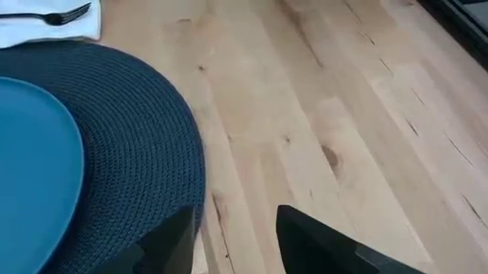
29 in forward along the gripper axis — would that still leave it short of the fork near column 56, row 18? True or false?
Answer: false
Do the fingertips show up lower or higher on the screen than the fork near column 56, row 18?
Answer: lower
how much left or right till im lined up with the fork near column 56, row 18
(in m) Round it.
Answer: left 0.21 m
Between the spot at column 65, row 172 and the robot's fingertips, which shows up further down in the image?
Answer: the robot's fingertips
